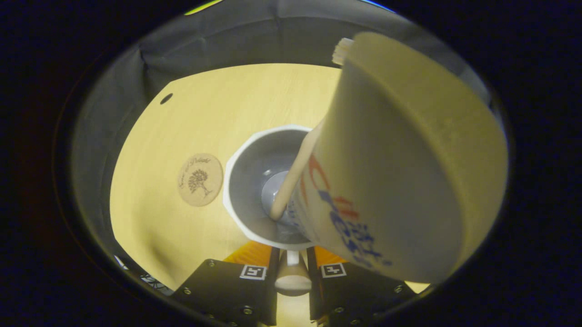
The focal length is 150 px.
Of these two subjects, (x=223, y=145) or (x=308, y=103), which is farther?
(x=308, y=103)

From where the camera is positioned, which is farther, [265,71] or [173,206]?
[265,71]

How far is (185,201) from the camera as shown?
0.183m

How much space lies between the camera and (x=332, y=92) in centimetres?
25.4

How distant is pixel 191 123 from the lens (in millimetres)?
240

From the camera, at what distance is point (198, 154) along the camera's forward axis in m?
0.211

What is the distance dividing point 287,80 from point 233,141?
7.91 inches

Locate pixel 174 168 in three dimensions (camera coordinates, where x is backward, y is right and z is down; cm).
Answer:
(-20.4, -21.6, 0.3)

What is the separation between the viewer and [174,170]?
20.2cm

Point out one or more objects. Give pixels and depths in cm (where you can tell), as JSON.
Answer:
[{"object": "round coaster", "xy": [200, 179], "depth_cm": 19.4}, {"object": "leaning toothbrush", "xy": [295, 172]}, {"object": "white cup", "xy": [254, 181]}]

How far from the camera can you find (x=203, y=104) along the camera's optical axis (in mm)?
260

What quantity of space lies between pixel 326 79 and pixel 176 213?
1.424ft

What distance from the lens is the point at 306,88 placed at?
0.260 m

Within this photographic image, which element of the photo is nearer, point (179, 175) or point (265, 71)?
point (179, 175)

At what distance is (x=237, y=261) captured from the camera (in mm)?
71

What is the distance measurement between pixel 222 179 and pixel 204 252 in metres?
0.137

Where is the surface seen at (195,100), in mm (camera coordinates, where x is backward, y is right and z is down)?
(-269, -243, -191)

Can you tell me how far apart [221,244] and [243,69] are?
0.472 metres
